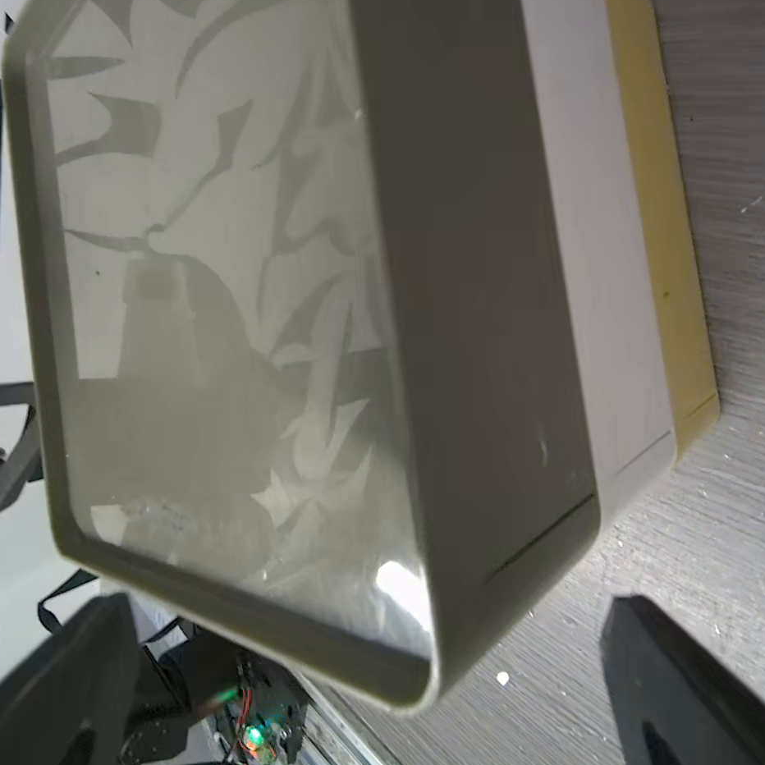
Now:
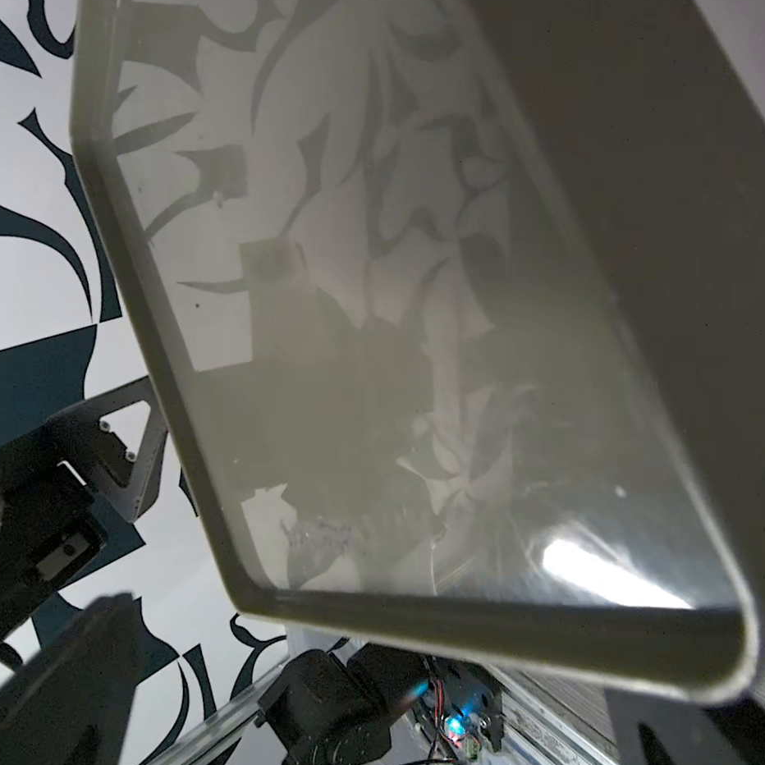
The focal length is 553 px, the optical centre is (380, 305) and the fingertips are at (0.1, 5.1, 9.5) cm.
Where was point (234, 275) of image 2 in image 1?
[134, 231]
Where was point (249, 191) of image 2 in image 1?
[156, 152]
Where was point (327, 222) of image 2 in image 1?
[232, 203]
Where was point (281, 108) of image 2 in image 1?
[208, 81]
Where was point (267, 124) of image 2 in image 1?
[191, 92]
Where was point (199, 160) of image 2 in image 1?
[112, 107]
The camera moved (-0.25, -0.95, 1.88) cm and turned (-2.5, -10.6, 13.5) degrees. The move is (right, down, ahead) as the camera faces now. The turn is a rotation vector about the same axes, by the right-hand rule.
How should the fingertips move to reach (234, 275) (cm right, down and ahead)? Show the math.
Match in image 1: (134, 231)
Lens distortion: small, but non-square pixels can throw off triangulation
Estimated depth ≈ 15.8 cm
Right of the camera = (x - centre x) · depth / focal length = (234 - 380) · 15.8 / 553 = -4.2 cm
Down from the camera = (y - centre y) · depth / focal length = (275 - 305) · 15.8 / 553 = -0.9 cm
From the fingertips = (right, down, depth) - fingertips = (-4.2, -0.9, 15.8) - (0.1, 5.1, 9.5) = (-4.3, -6.0, 6.3) cm
Would the fingertips close on that exact spot? no
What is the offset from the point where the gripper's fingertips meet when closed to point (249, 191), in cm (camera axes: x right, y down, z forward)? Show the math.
Match in image 1: (156, 152)
Lens distortion: small, but non-square pixels can throw off triangulation
Estimated depth ≈ 13.9 cm
Right of the camera ≈ -3.3 cm
Down from the camera ≈ -2.7 cm
From the fingertips = (right, down, depth) - fingertips = (-3.3, -2.7, 13.9) - (0.1, 5.1, 9.5) = (-3.4, -7.8, 4.4) cm
Would the fingertips close on that exact spot? no
